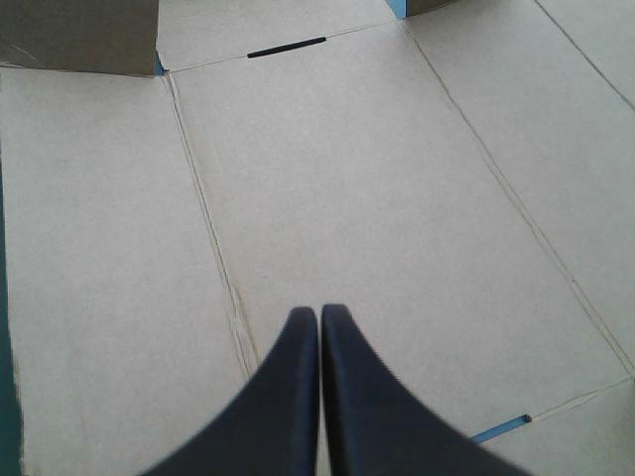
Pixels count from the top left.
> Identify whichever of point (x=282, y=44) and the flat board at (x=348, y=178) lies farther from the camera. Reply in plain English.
My answer is point (x=282, y=44).
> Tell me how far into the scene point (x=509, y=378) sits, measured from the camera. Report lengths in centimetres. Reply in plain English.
Somewhere near 30.3 centimeters.
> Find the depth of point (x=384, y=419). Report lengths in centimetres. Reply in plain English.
7.1 centimeters from the camera.
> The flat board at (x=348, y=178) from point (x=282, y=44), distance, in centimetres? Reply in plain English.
Roughly 15.5 centimeters.
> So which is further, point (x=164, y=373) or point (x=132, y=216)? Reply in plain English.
Point (x=132, y=216) sits farther back.
